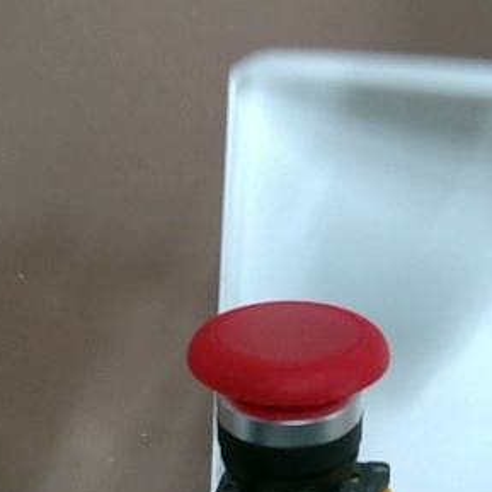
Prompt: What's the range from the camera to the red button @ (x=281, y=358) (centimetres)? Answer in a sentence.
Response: Judging by eye, the red button @ (x=281, y=358) is 12.6 cm from the camera.

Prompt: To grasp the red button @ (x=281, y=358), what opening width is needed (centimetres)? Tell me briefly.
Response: For the red button @ (x=281, y=358), the width is 3.9 cm.

